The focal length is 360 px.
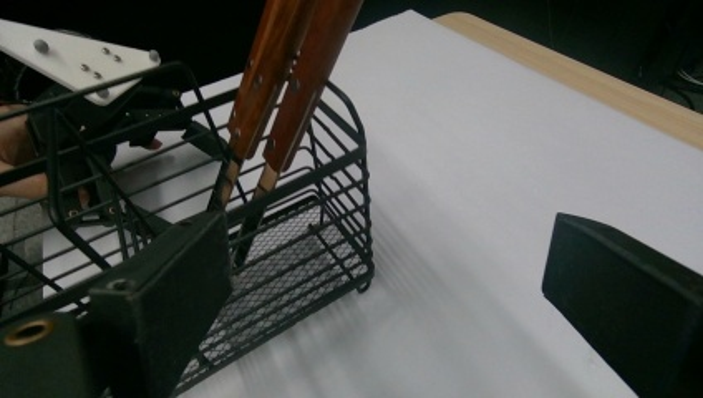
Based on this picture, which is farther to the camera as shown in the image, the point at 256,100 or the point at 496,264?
the point at 496,264

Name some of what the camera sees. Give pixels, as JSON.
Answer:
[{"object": "caddy", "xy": [332, 206]}]

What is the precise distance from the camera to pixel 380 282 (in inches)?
9.78

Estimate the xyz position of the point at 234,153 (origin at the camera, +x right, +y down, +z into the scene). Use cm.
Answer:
(-5.8, -2.3, 17.9)

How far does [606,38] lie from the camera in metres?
1.270

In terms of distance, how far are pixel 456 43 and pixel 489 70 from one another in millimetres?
73

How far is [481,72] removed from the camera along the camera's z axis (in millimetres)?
411

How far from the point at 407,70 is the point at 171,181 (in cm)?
28.5

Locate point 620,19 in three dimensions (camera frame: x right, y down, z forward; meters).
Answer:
(0.909, -0.605, 1.205)

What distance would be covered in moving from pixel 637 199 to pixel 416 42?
1.027 feet

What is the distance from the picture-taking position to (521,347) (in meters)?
0.213

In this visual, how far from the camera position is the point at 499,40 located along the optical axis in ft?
1.636

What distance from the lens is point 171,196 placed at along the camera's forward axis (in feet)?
1.051

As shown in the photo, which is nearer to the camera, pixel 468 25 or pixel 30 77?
pixel 30 77

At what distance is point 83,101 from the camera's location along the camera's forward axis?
0.248m

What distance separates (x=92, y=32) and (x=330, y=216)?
86.7 cm

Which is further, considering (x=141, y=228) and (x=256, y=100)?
(x=141, y=228)

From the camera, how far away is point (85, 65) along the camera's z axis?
216 mm
